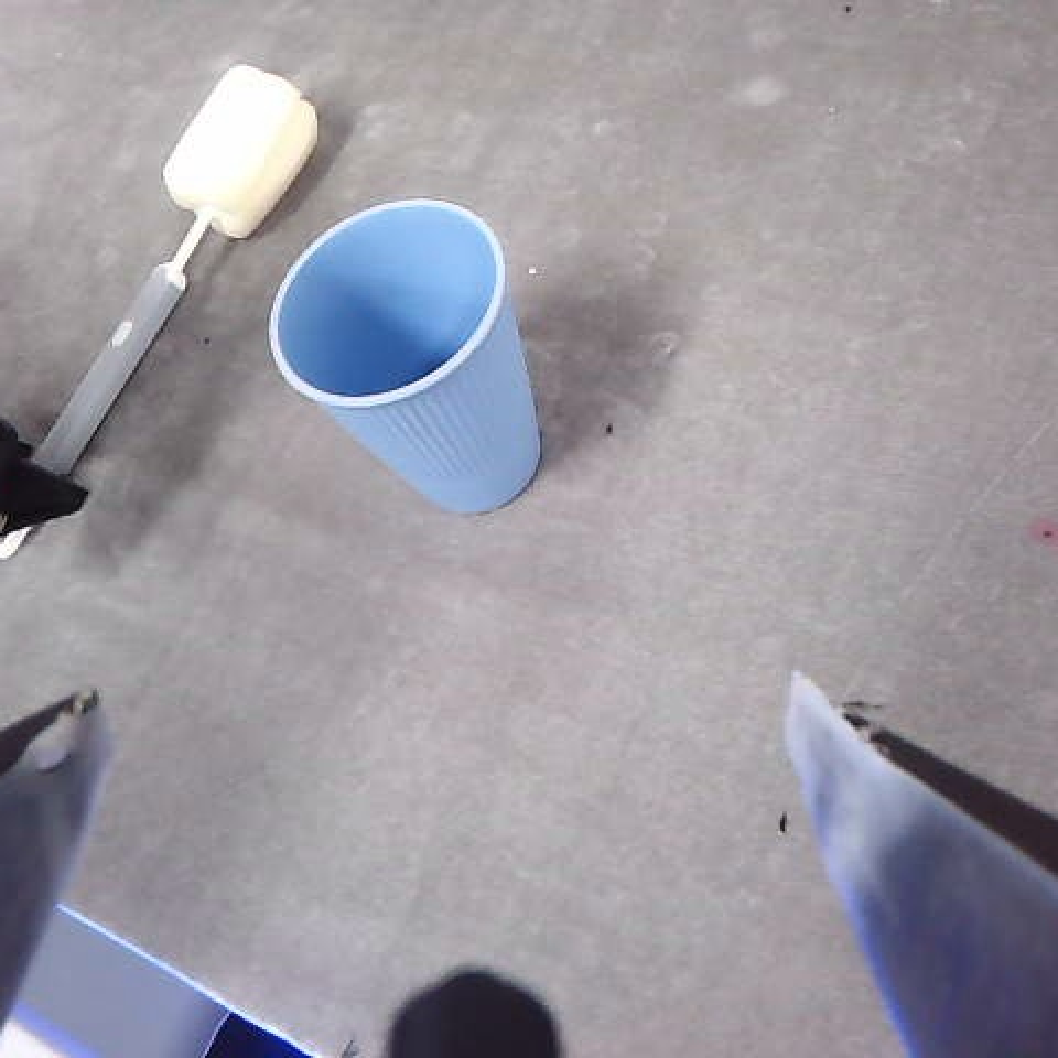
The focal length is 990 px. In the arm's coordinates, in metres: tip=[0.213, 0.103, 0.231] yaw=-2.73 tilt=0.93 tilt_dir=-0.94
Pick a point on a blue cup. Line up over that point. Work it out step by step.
Blue cup: pixel (393, 329)
Where the gripper would land: (639, 948)
Gap right in the picture ≈ -0.069 m
Gap up in the picture ≈ 0.214 m
Picture right, in the arm's axes = (cos(yaw), sin(yaw)) = (cos(-2.73), sin(-2.73)) = (-0.916, -0.400)
Picture up, in the arm's axes = (-sin(yaw), cos(yaw)) = (0.400, -0.916)
Move = gap right · picture right + gap up · picture up = -0.069 · (-0.916, -0.400) + 0.214 · (0.400, -0.916) = (0.149, -0.168) m
New position = tip + move = (0.213, 0.103) + (0.149, -0.168) = (0.362, -0.065) m
Length of the move = √(0.149² + (-0.168)²) = 0.225 m
Lined up already (within 0.02 m)? 0.225 ≥ 0.02, so no
